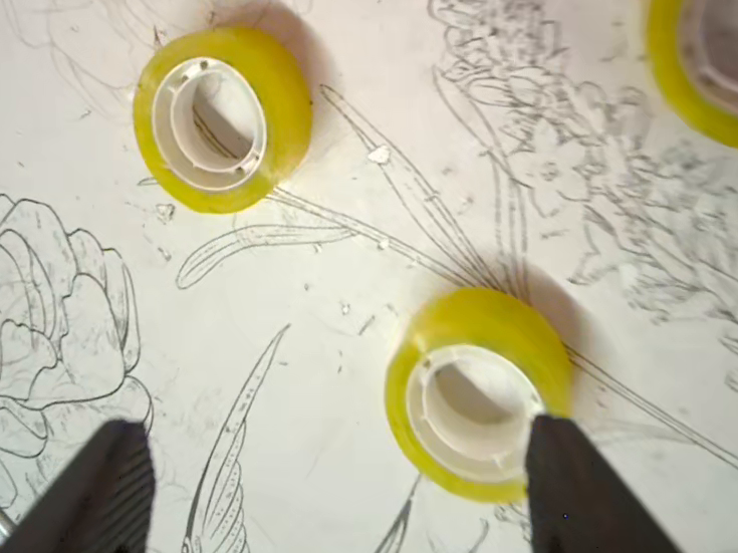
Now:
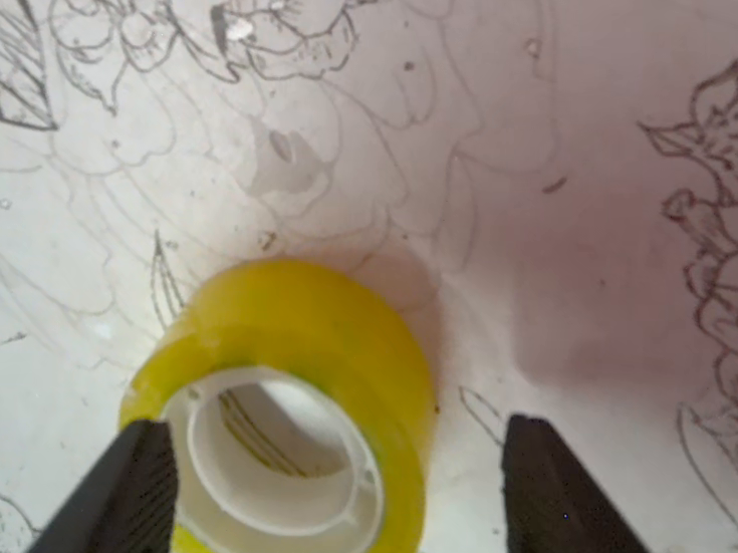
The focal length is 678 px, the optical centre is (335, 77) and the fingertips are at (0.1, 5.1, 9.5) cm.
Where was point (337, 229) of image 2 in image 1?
[245, 1]
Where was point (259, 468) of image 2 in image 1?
[215, 152]
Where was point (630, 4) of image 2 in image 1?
out of view
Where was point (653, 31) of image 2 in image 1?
out of view
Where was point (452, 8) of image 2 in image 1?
out of view
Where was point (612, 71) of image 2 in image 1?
out of view
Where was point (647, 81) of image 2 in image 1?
out of view
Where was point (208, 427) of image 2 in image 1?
[183, 117]
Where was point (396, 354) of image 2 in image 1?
[278, 59]
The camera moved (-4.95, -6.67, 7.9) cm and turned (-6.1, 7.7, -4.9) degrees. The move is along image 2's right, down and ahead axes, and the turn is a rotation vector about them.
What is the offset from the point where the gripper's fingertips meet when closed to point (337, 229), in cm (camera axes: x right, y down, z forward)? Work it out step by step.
Match in image 1: (245, 1)
Lens distortion: small
Without the rotation = (245, 1) rotated by (6.1, -7.7, 4.9) degrees = (158, -88)
Parallax in y = -88 - 229 = -317 px
Pixels from centre = -88 - 77 = -165 px
Depth = (focal length * move down - pixels from centre * move ahead) / parallax = (678 * (-6.67) - (-165) * 7.9) / (-317) = (-4522.26 - (-1303.5)) / (-317) = -3218.76 / (-317) = 10.2 cm
Right of the camera ≈ 0.0 cm
Down from the camera ≈ 2.1 cm
From the fingertips = (right, down, depth) - fingertips = (0.0, 2.1, 10.2) - (0.1, 5.1, 9.5) = (-0.1, -3.0, 0.7) cm
Between the fingers? no
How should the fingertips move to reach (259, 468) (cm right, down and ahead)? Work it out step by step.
Match in image 1: (215, 152)
Lens distortion: small
Without the rotation = (215, 152) rotated by (6.1, -7.7, 4.9) degrees = (116, 66)
Parallax in y = 66 - 468 = -402 px
Pixels from centre = 66 - 77 = -11 px
Depth = (focal length * move down - pixels from centre * move ahead) / parallax = (678 * (-6.67) - (-11) * 7.9) / (-402) = (-4522.26 - (-86.9)) / (-402) = -4435.36 / (-402) = 11.0 cm
Right of the camera ≈ -1.2 cm
Down from the camera ≈ 5.9 cm
From the fingertips = (right, down, depth) - fingertips = (-1.2, 5.9, 11.0) - (0.1, 5.1, 9.5) = (-1.3, 0.8, 1.5) cm
Between the fingers? maybe
